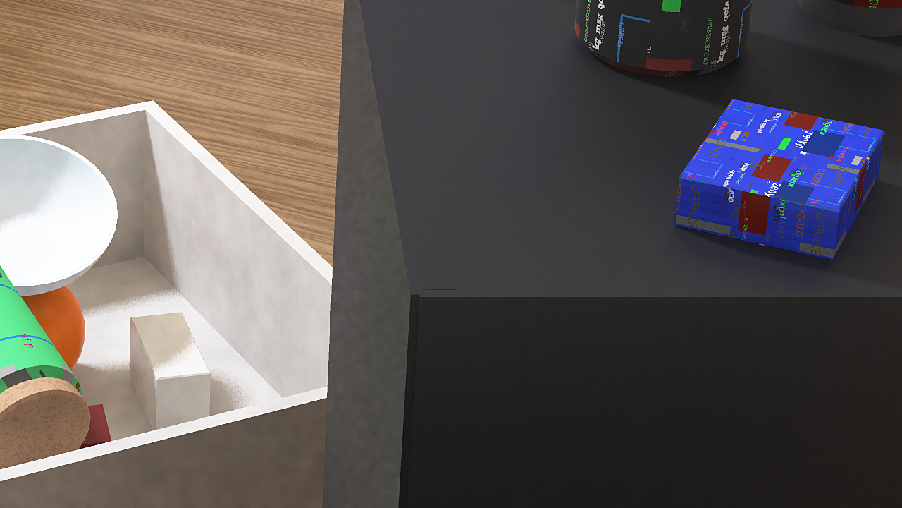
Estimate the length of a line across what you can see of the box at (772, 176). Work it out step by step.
True size ≈ 8.1 cm
Edges: (691, 158), (866, 197)
Size in the image = √((866 - 691)² + (197 - 158)²) = 179 px
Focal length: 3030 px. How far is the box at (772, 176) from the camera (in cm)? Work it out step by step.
Distance from the camera = focal length · true size / size in the image = 3030 · 8.1 / 179 = 137.1 cm
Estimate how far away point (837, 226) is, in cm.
128.0
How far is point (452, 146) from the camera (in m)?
1.362
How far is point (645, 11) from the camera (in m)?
1.418
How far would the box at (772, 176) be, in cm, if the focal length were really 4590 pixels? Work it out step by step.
Distance from the camera = focal length · true size / size in the image = 4590 · 8.1 / 179 = 207.7 cm
